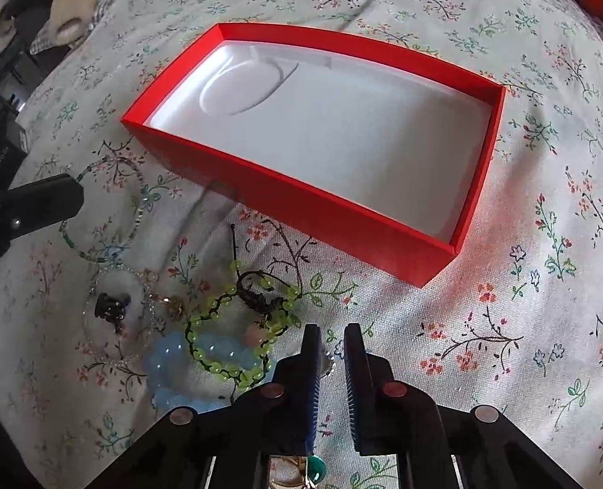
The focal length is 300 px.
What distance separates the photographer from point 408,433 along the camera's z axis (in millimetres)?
59

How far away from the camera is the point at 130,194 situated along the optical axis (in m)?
0.18

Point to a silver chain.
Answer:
(105,328)

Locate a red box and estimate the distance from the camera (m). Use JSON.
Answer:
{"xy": [313, 208], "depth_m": 0.110}

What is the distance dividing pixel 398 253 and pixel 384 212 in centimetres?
1.7

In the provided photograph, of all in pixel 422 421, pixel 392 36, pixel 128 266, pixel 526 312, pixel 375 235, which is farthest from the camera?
pixel 392 36

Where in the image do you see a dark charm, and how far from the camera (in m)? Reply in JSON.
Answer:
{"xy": [113, 304], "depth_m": 0.153}

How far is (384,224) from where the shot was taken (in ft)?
0.29

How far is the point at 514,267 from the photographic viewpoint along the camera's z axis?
0.420 feet

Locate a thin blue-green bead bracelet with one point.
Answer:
(141, 204)

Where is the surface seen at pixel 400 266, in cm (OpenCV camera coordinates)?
(4.1, 0.9, 12.0)

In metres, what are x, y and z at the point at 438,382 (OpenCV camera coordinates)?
(0.065, 0.066, 0.120)

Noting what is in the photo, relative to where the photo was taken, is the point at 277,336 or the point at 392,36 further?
the point at 392,36

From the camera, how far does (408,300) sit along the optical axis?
0.13 meters

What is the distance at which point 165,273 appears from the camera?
0.540 feet

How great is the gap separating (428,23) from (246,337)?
318 millimetres

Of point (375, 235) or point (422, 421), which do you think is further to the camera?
point (375, 235)

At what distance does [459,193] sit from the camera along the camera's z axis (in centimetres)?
10.2

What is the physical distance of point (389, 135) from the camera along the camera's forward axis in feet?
0.40

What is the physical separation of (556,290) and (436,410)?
0.411 feet

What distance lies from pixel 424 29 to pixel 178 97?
23.1 centimetres

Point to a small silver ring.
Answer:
(330, 364)

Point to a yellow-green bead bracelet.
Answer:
(235, 318)
